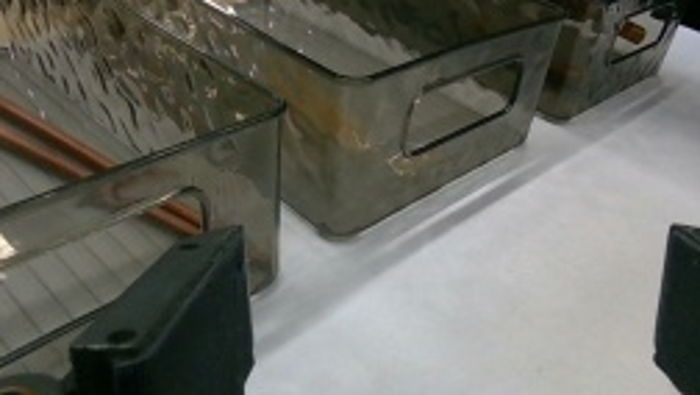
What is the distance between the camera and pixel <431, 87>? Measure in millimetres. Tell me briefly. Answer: The depth is 247 millimetres.
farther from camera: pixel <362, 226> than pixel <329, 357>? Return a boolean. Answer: True
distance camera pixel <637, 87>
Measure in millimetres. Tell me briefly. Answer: 417 millimetres.
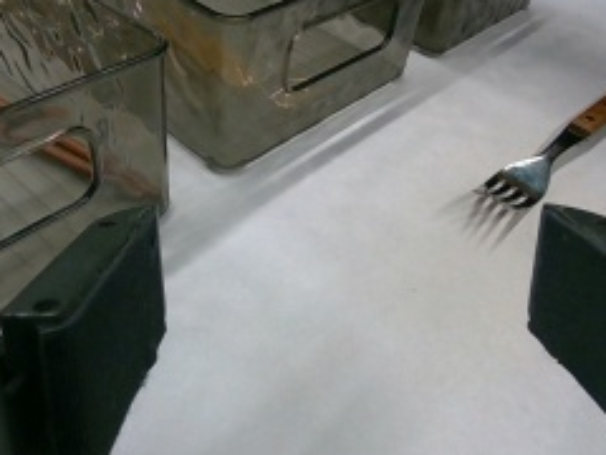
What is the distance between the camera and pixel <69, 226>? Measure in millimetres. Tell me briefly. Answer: The depth is 186 millimetres.
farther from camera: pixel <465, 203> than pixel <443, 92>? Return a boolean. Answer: False
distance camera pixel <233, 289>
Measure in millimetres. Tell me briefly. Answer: 207 millimetres.
